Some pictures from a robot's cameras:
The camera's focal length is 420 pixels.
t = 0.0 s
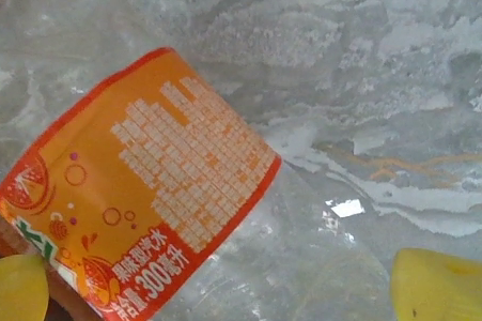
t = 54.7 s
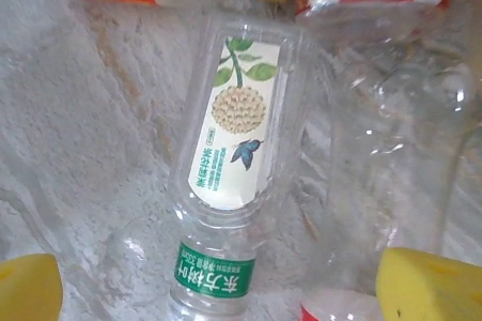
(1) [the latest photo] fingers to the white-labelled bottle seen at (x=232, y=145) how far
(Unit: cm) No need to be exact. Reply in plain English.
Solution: Close to 10 centimetres.
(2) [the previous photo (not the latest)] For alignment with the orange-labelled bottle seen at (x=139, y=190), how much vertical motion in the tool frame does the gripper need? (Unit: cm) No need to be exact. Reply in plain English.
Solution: About 2 centimetres up.
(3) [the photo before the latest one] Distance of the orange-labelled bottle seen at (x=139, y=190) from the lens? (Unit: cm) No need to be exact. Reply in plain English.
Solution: Approximately 8 centimetres.
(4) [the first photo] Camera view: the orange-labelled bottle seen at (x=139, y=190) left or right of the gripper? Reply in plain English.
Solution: The orange-labelled bottle seen at (x=139, y=190)? left.
